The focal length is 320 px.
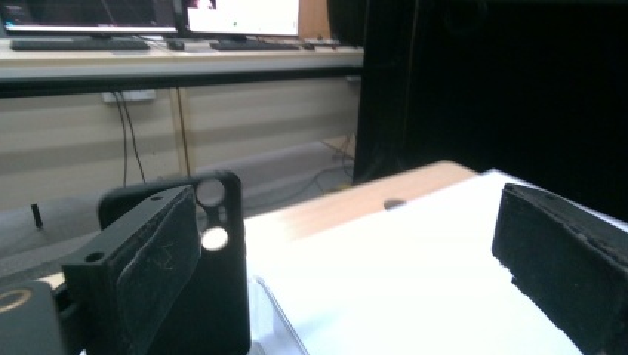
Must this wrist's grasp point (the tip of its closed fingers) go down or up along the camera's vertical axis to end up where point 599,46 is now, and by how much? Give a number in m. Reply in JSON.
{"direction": "up", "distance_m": 0.373}

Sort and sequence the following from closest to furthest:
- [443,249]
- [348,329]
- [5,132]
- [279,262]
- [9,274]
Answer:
[348,329] < [279,262] < [443,249] < [5,132] < [9,274]

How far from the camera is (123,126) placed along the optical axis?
122.6 cm

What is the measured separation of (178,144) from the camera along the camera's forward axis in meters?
1.388

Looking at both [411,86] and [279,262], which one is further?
[411,86]

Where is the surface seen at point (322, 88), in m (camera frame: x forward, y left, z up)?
(1.745, -0.041, 0.487)

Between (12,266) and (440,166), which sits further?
(12,266)

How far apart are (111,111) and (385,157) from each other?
1.216m

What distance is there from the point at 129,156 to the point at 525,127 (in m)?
1.481

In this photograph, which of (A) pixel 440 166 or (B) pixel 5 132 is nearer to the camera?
(A) pixel 440 166

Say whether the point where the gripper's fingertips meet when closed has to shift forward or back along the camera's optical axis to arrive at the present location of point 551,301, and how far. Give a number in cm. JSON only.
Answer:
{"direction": "back", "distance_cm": 3.8}

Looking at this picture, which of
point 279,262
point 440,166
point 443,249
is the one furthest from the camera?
point 440,166

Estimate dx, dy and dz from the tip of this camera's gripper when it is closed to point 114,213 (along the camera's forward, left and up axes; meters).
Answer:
(0.054, 0.114, -0.012)

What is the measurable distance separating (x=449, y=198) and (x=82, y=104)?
4.035 ft

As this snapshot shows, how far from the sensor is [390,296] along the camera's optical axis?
335 millimetres

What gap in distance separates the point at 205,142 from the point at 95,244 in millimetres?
1499

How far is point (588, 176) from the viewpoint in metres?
0.951

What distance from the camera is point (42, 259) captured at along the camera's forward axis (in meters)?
1.301

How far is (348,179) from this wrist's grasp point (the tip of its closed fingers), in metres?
1.995

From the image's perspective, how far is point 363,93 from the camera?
140.2 centimetres

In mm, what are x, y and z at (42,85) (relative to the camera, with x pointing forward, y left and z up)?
(752, 643, 219)

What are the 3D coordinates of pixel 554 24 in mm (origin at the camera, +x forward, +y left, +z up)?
(984, -741, 474)

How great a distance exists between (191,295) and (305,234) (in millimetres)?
238

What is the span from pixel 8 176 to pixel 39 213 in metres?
0.576

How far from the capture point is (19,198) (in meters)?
1.122

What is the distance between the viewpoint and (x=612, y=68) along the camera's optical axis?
0.867 meters

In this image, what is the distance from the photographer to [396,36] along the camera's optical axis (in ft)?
4.499
